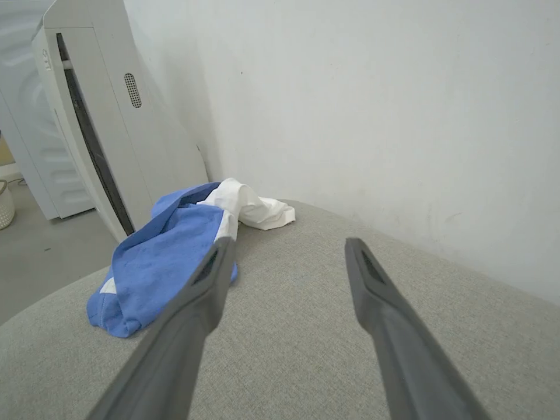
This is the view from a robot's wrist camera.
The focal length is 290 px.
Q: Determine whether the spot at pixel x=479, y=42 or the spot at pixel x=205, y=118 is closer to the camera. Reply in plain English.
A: Closer: the spot at pixel x=479, y=42
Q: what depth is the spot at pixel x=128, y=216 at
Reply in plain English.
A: Close to 0.916 meters.
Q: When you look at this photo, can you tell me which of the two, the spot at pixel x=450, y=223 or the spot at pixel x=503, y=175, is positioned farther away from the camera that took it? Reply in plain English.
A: The spot at pixel x=450, y=223 is deeper.
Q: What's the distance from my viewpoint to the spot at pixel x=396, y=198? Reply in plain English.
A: Somewhere near 0.533 meters.
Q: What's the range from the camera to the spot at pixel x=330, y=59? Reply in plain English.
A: The depth is 0.525 meters.
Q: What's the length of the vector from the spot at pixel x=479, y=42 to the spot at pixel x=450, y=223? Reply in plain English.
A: Just about 0.268 meters.
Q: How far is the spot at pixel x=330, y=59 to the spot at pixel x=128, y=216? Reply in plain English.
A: 0.750 meters or so.
